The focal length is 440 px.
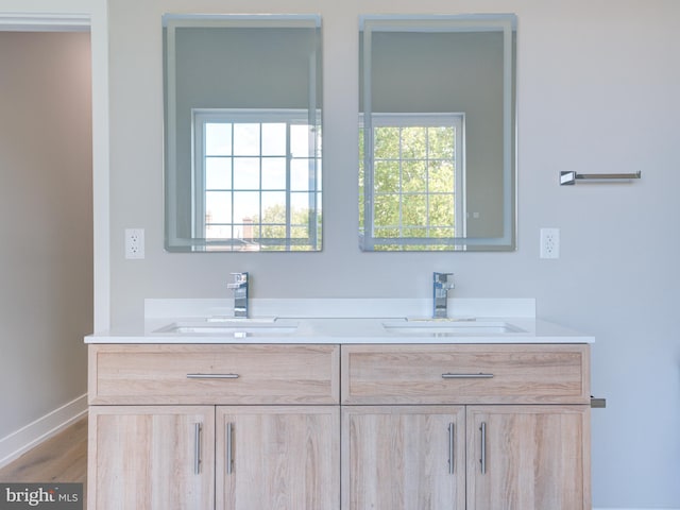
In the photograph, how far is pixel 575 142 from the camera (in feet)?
5.77

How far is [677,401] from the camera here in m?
1.74

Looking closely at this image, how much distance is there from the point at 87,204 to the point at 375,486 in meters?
2.56

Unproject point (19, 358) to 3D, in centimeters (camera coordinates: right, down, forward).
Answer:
(-166, 54, 227)

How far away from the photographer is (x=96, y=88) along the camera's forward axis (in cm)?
174

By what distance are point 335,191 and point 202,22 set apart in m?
0.86

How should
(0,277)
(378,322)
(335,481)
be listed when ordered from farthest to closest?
(0,277) > (378,322) > (335,481)

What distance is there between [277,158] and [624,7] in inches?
60.0

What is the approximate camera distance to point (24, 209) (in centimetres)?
231

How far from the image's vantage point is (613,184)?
176 cm

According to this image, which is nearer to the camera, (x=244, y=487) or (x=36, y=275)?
(x=244, y=487)

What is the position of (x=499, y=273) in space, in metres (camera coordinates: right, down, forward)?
(0.65, 0.08, 1.77)

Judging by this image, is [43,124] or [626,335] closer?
[626,335]

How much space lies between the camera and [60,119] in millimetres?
2566

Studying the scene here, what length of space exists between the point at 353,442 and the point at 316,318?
55cm

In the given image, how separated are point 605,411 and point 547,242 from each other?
0.71 metres

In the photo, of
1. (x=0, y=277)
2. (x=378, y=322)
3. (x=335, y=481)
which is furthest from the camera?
(x=0, y=277)

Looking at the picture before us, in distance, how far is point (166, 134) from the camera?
68.9 inches

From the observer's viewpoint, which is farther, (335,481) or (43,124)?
(43,124)

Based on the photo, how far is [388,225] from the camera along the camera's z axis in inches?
69.7

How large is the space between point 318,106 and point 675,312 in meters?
1.66

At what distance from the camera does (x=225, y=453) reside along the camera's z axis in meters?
1.30

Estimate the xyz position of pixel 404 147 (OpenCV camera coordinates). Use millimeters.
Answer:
(261, -439, 1774)
